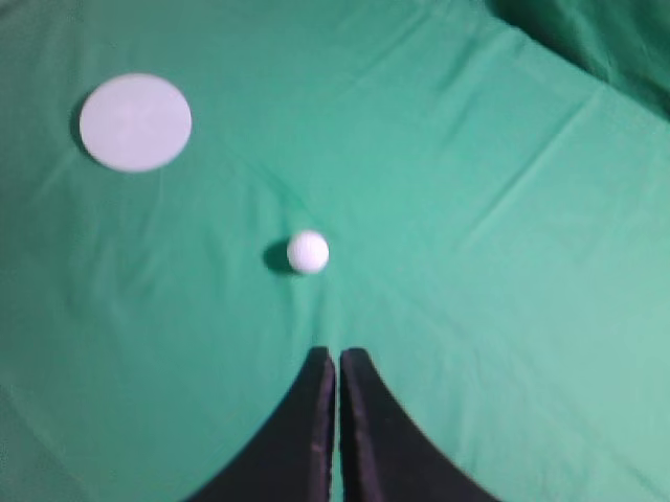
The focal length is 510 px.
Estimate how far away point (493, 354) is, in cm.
49.0
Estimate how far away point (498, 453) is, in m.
0.455
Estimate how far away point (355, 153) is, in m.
0.584
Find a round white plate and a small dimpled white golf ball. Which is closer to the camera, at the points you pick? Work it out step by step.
Round white plate: at (136, 117), depth ≈ 59.7 cm
Small dimpled white golf ball: at (308, 246), depth ≈ 49.6 cm
Compare the depths: 49.6 < 59.7
Answer: small dimpled white golf ball
